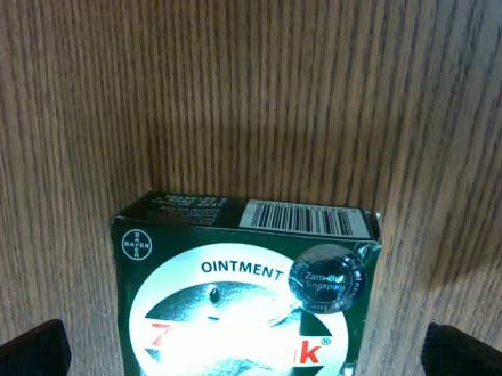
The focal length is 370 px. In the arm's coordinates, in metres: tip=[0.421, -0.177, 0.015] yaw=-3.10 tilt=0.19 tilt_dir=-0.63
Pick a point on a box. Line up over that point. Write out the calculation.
Box: at (244, 272)
Where the gripper would land: (254, 339)
Offset right in the image ≈ -0.002 m
Offset up in the image ≈ 0.019 m
Image right, in the arm's axes = (cos(yaw), sin(yaw)) = (cos(-3.10), sin(-3.10)) = (-0.999, -0.042)
Image up, in the arm's axes = (-sin(yaw), cos(yaw)) = (0.042, -0.999)
Move = offset right * image right + offset up * image up = -0.002 * (-0.999, -0.042) + 0.019 * (0.042, -0.999) = (0.003, -0.019) m
Goal = tip + move = (0.421, -0.177) + (0.003, -0.019) = (0.424, -0.196) m
Distance to move = sqrt(0.003^2 + (-0.019)^2) = 0.019 m
Lined up before the move (within 0.02 m)? 0.019 < 0.02, so yes
